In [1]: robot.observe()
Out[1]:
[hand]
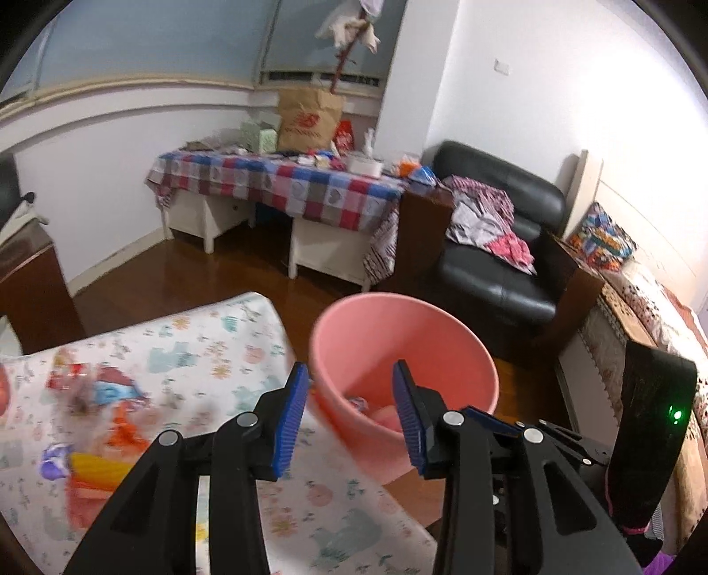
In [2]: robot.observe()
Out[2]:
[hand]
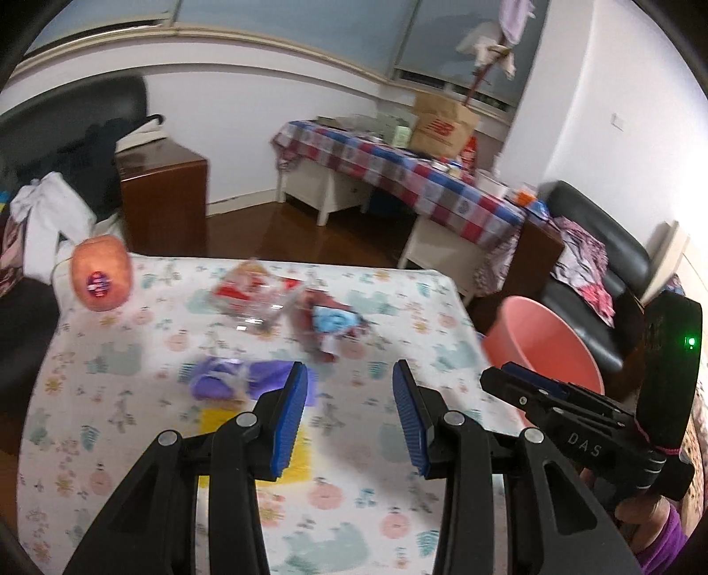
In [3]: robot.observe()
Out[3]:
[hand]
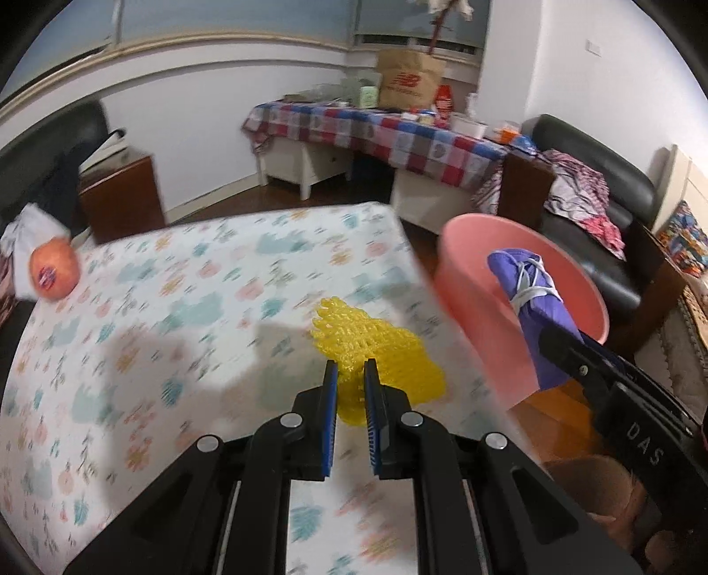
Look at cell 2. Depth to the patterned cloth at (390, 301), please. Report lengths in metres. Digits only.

0.340

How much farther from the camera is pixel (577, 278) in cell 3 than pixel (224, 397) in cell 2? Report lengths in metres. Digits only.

0.087

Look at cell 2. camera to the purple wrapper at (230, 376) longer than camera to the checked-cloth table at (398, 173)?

No

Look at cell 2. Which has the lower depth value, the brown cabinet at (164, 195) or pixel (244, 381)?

pixel (244, 381)

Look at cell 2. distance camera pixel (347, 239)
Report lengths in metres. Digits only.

1.453

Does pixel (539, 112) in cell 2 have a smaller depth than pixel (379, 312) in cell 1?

No

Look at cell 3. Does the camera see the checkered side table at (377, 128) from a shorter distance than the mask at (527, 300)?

No

